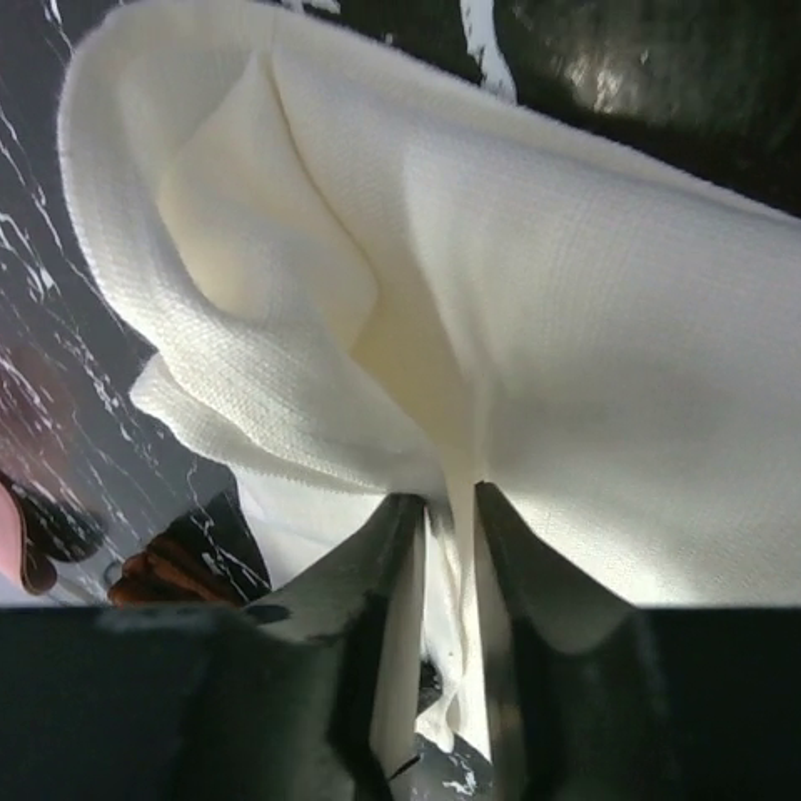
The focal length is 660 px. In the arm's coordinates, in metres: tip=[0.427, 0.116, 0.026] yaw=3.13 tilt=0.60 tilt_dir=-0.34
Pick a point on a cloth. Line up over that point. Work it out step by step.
Cloth: pixel (397, 282)
Spot straight below the gripper: (442, 492)
Gap right in the image ≈ -0.015 m
Gap up in the image ≈ 0.046 m
Image right, in the arm's axes = (cos(yaw), sin(yaw)) = (cos(3.13), sin(3.13)) = (-1.000, 0.012)
Image up, in the arm's axes = (-sin(yaw), cos(yaw)) = (-0.012, -1.000)
Move = gap right * image right + gap up * image up = -0.015 * (-1.000, 0.012) + 0.046 * (-0.012, -1.000) = (0.014, -0.046) m
Target = tip + move = (0.427, 0.116) + (0.014, -0.046) = (0.441, 0.070) m
Distance to move = sqrt(0.014^2 + (-0.046)^2) = 0.048 m
Lined up before the move (within 0.02 m)? 0.048 >= 0.02, so no
